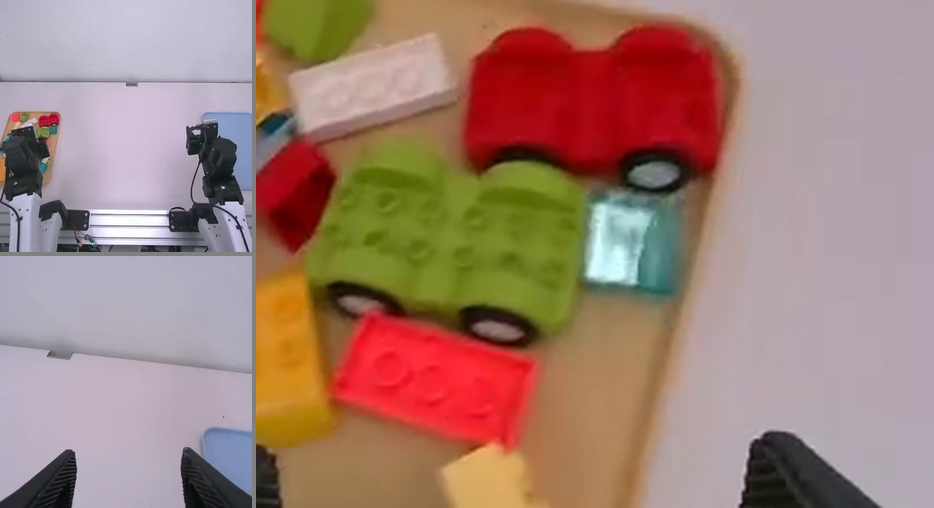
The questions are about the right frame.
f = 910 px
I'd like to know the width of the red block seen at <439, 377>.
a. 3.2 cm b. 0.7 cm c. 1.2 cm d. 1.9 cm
a.

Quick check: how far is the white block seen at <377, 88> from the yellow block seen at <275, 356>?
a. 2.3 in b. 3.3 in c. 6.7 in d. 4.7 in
d.

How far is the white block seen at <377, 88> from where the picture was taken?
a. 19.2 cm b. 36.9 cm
b.

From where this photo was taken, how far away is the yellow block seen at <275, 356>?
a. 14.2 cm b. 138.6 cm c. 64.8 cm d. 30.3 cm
d.

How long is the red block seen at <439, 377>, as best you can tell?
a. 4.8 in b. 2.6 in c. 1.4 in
b.

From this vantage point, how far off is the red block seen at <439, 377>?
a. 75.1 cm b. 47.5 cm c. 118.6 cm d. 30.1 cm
d.

